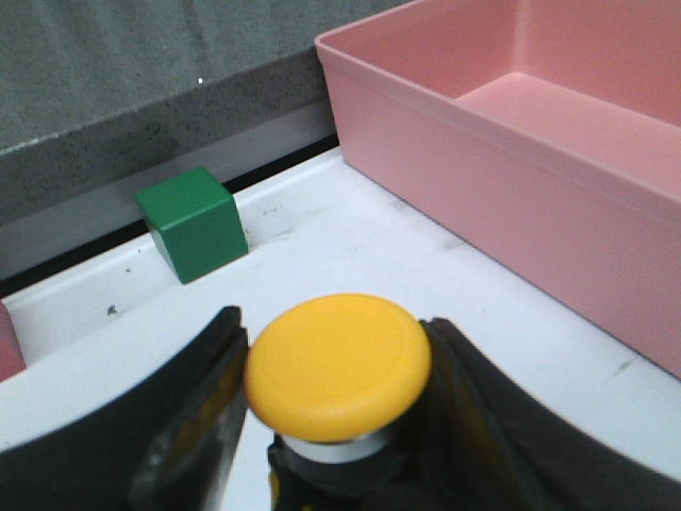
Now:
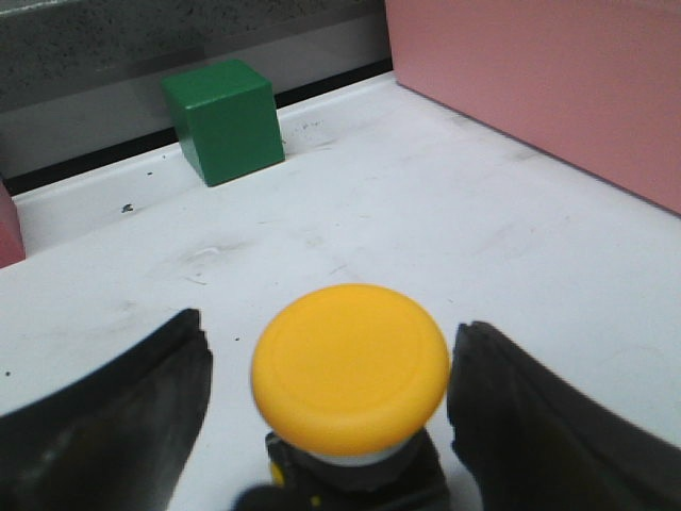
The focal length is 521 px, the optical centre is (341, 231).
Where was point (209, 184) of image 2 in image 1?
[183, 281]
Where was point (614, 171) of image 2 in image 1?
[520, 270]
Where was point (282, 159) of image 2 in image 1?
[246, 251]
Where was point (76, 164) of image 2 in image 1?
[58, 262]
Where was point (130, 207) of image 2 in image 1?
[114, 309]
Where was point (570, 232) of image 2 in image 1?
[486, 326]
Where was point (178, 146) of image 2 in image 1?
[150, 238]
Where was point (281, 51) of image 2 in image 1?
[240, 145]
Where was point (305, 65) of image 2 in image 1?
[262, 152]
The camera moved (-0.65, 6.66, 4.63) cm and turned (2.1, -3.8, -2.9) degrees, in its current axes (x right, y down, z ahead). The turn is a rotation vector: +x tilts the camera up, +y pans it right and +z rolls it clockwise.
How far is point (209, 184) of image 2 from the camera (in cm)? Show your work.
In image 1: (183, 281)
Lens distortion: small
Without the rotation = (183, 281) rotated by (-2.1, 3.8, 2.9) degrees = (217, 292)
Shift in y = 292 - 184 = 108 px
Pixels from centre = 292 - 231 = 61 px
Depth = (focal length * move down - pixels from centre * move ahead) / shift = (521 * 6.66 - 61 * 4.63) / 108 = (3469.86 - 282.43) / 108 = 3187.43 / 108 = 29.5 cm
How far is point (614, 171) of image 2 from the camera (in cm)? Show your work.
In image 1: (520, 270)
Lens distortion: small
Without the rotation = (520, 270) rotated by (-2.1, 3.8, 2.9) degrees = (558, 301)
Shift in y = 301 - 171 = 130 px
Pixels from centre = 301 - 231 = 70 px
Depth = (focal length * move down - pixels from centre * move ahead) / shift = (521 * 6.66 - 70 * 4.63) / 130 = (3469.86 - 324.1) / 130 = 3145.76 / 130 = 24.2 cm
